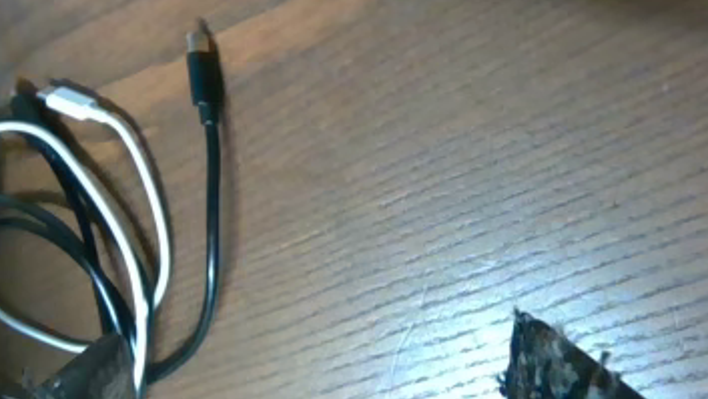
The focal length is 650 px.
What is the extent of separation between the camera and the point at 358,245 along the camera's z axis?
218 mm

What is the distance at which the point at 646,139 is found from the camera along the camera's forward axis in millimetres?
184

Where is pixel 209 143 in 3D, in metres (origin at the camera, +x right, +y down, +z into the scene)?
(-0.051, -0.020, 0.224)

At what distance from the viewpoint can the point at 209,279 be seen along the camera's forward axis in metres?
0.233

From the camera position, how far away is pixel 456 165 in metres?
0.202

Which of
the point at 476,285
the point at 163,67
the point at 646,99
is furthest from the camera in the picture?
the point at 163,67

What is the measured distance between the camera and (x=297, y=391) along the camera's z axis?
0.774 feet

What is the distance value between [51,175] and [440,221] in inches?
6.23

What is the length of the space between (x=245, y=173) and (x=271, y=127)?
0.019 m

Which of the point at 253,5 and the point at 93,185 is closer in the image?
the point at 253,5

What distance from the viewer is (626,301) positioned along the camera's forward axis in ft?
0.636

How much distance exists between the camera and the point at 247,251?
0.232 m

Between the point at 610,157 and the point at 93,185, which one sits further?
the point at 93,185

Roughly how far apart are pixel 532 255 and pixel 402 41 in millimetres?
76

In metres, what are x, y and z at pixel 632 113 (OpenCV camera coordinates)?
(0.076, -0.024, 0.184)

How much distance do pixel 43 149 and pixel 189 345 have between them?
97 millimetres

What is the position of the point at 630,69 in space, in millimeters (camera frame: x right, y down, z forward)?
(75, -36, 182)

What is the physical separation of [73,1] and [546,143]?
17.8 cm

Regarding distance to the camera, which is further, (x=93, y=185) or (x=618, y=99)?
(x=93, y=185)

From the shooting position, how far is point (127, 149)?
24.1cm

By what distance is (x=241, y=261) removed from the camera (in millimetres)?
233

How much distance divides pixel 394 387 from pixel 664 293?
8.9cm

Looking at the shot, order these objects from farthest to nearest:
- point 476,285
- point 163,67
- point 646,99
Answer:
point 163,67, point 476,285, point 646,99
